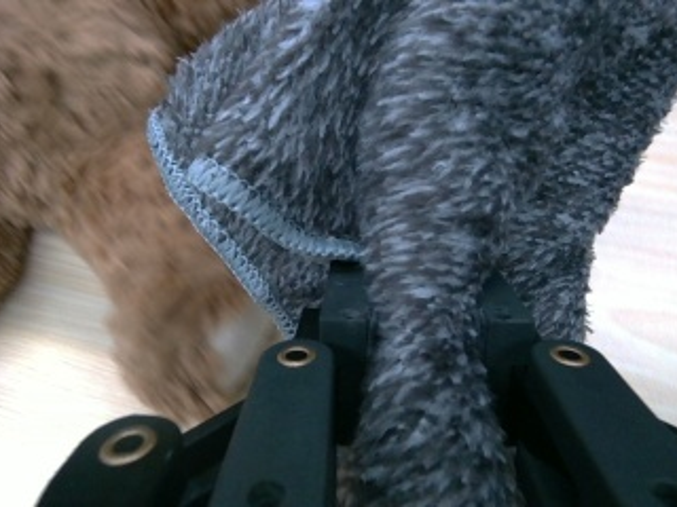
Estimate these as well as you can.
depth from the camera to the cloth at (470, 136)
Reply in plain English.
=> I'd say 76 mm.
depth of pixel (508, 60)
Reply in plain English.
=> I'd say 76 mm.
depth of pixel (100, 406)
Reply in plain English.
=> I'd say 196 mm.
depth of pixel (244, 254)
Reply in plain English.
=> I'd say 96 mm.
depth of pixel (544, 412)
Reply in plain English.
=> I'd say 63 mm.
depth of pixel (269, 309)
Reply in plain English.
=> I'd say 108 mm.
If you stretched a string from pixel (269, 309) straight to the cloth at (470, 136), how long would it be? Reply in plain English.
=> About 60 mm.
